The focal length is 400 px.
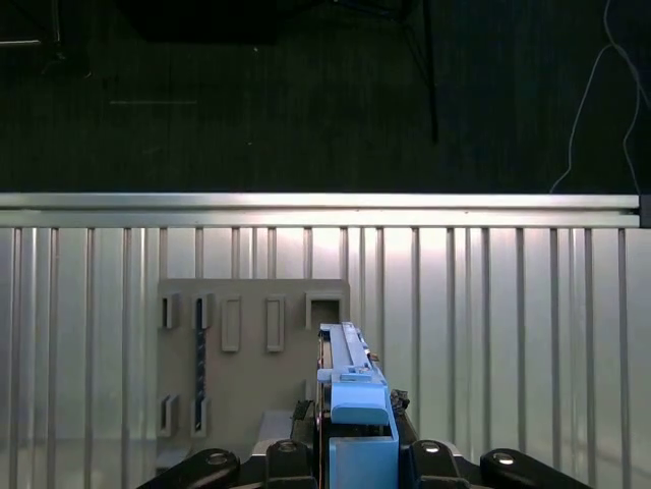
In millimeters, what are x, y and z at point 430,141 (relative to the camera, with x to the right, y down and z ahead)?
(337, -344, 1273)

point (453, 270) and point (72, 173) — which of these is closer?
point (453, 270)

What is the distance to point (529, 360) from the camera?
449mm

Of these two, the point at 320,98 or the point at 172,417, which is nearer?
the point at 172,417

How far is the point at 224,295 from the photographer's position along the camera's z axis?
0.43 meters

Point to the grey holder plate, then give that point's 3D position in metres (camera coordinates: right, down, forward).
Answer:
(254, 356), at (-0.074, 0.113, 0.430)

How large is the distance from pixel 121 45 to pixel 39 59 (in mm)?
256

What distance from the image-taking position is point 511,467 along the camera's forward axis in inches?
4.09

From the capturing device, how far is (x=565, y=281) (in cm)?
45.3

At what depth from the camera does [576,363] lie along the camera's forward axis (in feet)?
1.48

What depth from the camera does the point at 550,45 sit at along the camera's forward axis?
51.63 inches

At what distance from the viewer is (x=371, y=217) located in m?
0.45

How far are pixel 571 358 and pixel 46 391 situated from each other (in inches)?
22.84

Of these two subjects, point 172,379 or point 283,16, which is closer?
point 172,379

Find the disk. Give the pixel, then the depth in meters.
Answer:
[352,381], 0.141 meters

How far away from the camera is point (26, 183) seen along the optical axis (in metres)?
1.23

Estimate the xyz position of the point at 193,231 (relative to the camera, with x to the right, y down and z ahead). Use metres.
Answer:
(-0.143, -0.020, 0.441)

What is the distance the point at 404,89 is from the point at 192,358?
1121 millimetres

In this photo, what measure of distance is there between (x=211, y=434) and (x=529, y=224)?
0.42 metres
